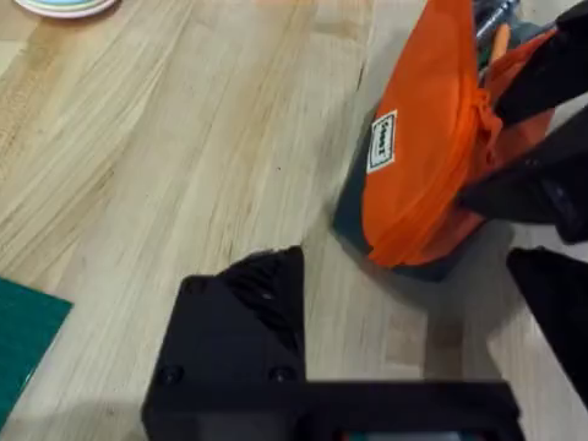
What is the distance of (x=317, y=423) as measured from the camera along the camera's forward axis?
0.090 metres

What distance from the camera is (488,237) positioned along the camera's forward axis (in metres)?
0.295

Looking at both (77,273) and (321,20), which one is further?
(321,20)

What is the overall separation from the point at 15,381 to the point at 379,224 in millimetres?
196

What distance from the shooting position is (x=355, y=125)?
320 millimetres

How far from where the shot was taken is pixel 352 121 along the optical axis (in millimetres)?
321

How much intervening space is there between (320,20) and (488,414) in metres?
0.341

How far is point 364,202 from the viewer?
25.7 cm

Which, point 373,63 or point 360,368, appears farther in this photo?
point 373,63

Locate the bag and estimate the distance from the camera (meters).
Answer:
(419,159), 0.232 meters

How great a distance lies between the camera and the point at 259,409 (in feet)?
0.310

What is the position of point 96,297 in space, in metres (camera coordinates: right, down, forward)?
(-0.106, 0.041, 0.241)

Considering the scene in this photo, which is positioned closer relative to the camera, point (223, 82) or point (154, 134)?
point (154, 134)

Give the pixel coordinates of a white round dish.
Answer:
(65, 6)

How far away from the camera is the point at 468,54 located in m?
0.225

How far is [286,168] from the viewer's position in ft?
0.968

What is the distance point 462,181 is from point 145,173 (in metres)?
0.185

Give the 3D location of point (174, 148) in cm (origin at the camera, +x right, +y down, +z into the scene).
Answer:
(-7.6, -4.6, 28.9)

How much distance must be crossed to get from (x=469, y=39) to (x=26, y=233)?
10.24 inches
